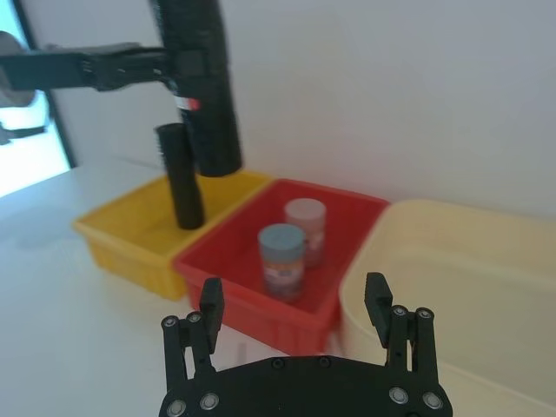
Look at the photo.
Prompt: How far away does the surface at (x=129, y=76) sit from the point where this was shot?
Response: 29.4 cm.

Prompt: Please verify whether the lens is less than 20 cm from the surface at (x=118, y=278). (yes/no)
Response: No

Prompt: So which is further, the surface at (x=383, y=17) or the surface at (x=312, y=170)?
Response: I'd go with the surface at (x=312, y=170).

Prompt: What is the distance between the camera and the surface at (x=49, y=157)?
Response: It's roughly 79.9 cm from the lens.

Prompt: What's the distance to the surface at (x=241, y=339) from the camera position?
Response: Somewhere near 35.1 cm.

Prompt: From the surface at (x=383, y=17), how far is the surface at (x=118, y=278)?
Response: They're about 46.3 cm apart.

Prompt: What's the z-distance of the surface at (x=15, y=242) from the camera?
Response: Looks like 51.5 cm.

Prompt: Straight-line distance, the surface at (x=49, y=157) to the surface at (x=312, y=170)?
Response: Close to 64.6 cm.

